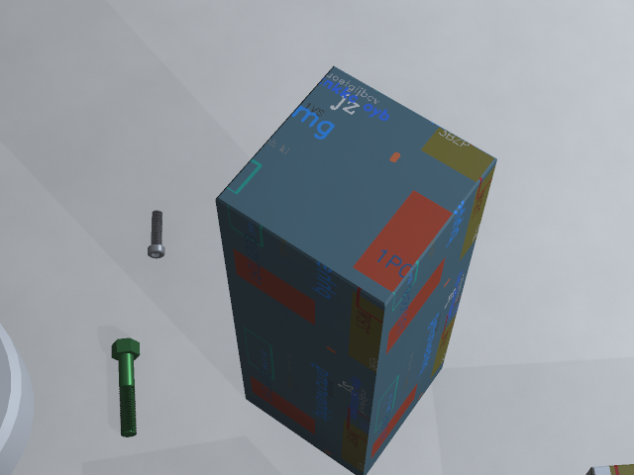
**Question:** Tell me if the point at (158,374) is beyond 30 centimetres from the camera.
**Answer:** yes

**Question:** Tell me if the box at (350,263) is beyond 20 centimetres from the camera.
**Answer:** yes

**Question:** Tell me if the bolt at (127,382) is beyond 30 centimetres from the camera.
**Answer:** yes

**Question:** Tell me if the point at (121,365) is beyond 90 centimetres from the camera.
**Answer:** no

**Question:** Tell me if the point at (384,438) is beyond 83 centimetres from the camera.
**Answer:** no

